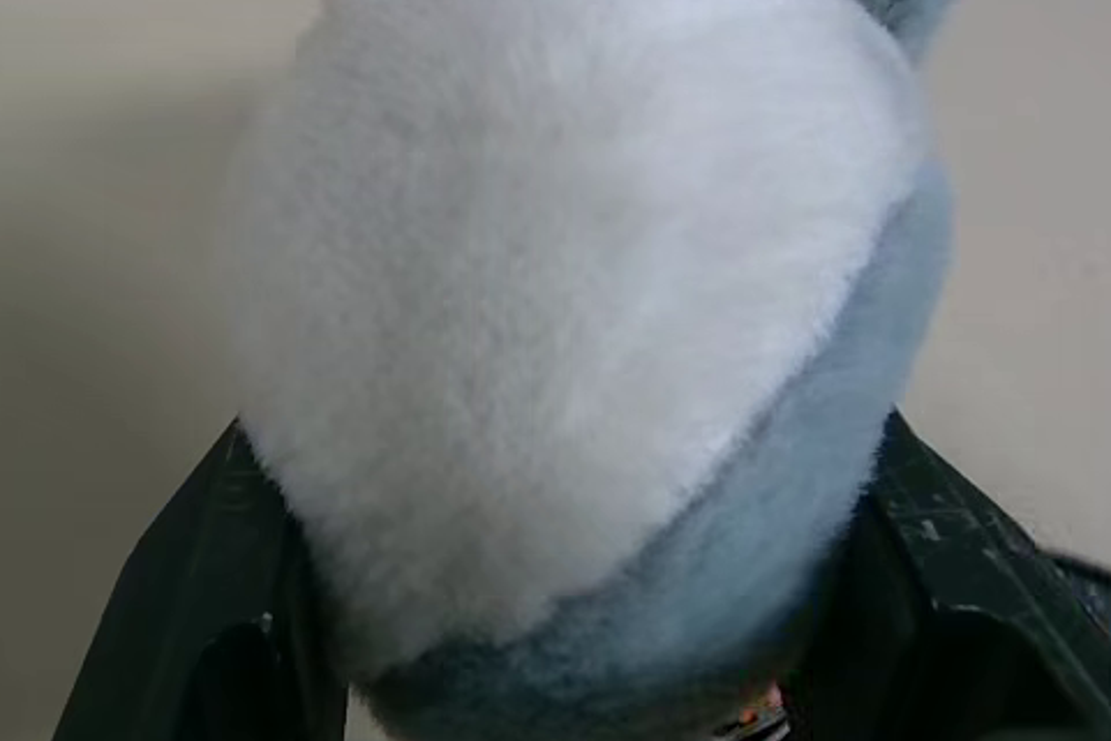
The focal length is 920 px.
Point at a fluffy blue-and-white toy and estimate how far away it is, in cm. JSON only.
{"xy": [597, 285], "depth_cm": 6.0}
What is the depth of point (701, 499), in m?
0.058
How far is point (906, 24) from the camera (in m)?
0.088
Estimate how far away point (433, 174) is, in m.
0.064
